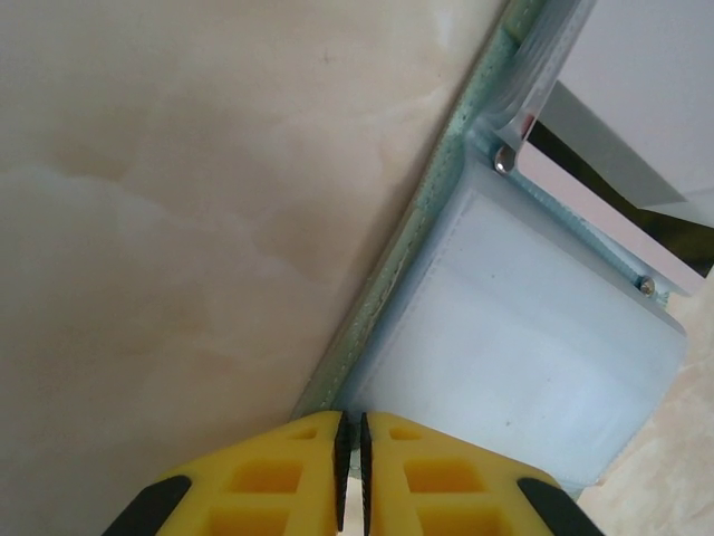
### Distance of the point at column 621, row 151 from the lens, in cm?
9.6 cm

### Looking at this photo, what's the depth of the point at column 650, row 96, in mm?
95 mm

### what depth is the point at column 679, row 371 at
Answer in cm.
16.1 cm

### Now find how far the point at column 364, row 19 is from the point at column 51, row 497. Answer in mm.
101 mm

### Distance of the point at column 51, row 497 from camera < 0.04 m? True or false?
False

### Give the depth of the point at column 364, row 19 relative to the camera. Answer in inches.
3.2 in

